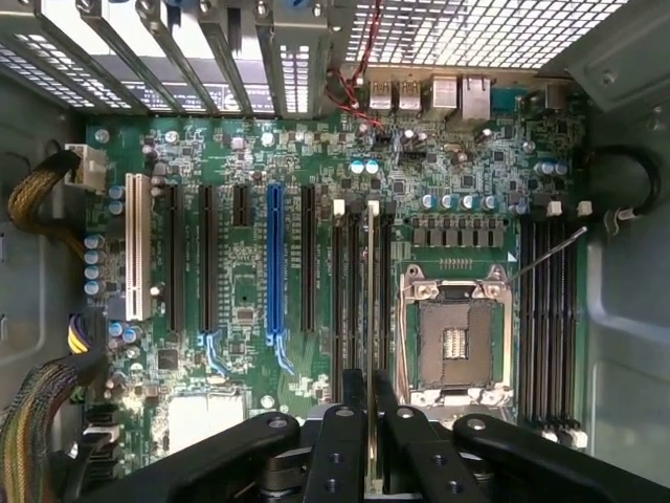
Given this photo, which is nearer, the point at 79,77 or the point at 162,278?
the point at 79,77

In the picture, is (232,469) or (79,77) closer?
(232,469)

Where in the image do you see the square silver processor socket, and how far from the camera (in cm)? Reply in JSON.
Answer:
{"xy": [456, 341], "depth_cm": 26.7}

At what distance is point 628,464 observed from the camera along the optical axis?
0.240 m

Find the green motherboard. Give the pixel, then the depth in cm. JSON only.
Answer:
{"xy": [240, 157], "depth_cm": 25.7}

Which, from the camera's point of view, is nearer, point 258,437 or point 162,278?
point 258,437

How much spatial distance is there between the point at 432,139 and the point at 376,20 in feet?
0.343

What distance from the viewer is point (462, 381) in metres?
0.267

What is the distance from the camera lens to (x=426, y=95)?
9.74 inches

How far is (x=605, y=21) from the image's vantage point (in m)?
0.176

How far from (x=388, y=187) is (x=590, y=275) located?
149 mm

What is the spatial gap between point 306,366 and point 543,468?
0.190m

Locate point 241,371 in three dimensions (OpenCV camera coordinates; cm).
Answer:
(-5.9, 7.3, 25.9)

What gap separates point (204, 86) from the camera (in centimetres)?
21.3

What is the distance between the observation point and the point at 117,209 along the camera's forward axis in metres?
0.244

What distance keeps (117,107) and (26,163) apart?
5.9cm

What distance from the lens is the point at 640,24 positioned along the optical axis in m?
0.169

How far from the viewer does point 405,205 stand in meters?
0.265

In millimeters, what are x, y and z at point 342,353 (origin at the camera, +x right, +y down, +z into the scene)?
(5, 62, 262)
